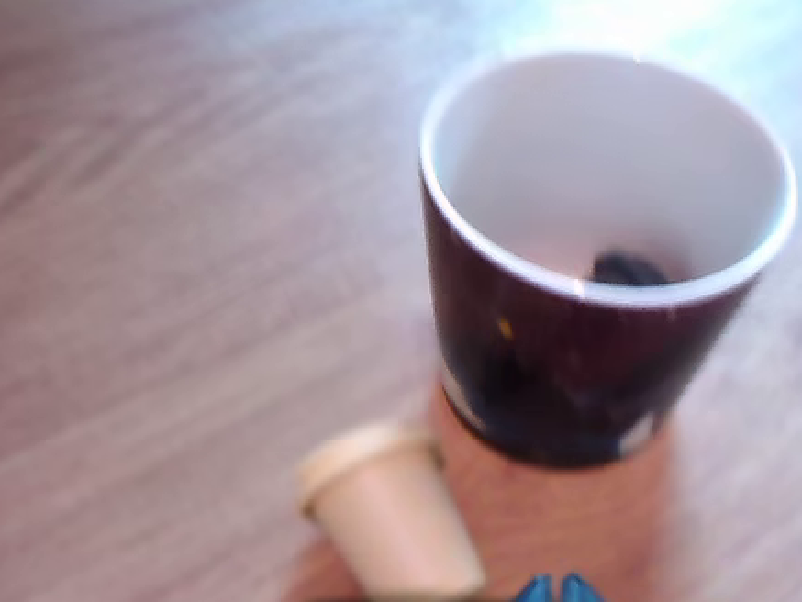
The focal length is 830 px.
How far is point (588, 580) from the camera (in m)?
0.209
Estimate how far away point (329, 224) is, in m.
0.268
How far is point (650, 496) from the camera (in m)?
0.224
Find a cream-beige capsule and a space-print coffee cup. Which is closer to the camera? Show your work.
Cream-beige capsule: at (389, 527), depth ~ 18.2 cm
Space-print coffee cup: at (606, 248), depth ~ 23.2 cm
Compare the depths: 18.2 < 23.2
Closer: cream-beige capsule
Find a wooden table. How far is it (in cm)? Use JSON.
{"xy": [131, 283], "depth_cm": 24.7}
